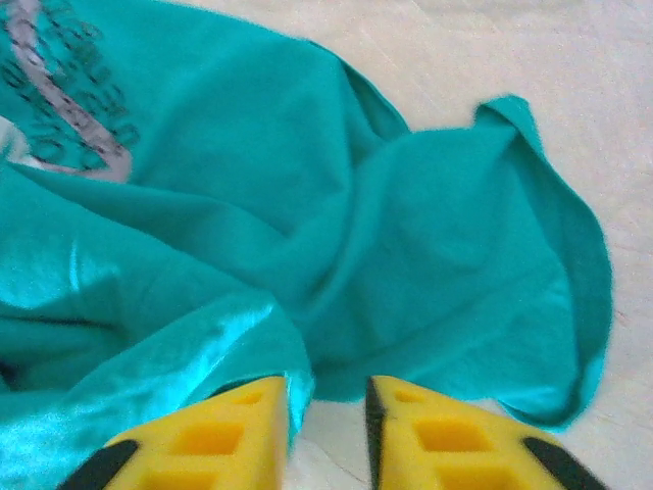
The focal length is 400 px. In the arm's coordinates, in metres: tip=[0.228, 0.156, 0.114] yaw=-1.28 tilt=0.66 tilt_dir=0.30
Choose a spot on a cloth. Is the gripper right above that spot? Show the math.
Cloth: at (225, 214)
Spot straight below the gripper: (329, 368)
Offset right in the picture ≈ -0.042 m
Offset up in the picture ≈ 0.063 m
Picture right, in the arm's axes = (cos(yaw), sin(yaw)) = (cos(-1.28), sin(-1.28)) = (0.287, -0.958)
Picture up, in the arm's axes = (-sin(yaw), cos(yaw)) = (0.958, 0.287)
Move = offset right * picture right + offset up * picture up = -0.042 * (0.287, -0.958) + 0.063 * (0.958, 0.287) = (0.048, 0.058) m
Target = tip + move = (0.228, 0.156) + (0.048, 0.058) = (0.276, 0.214) m
Length of the move = sqrt(0.048^2 + 0.058^2) = 0.075 m
Lined up (within 0.02 m)? 0.075 >= 0.02, so no
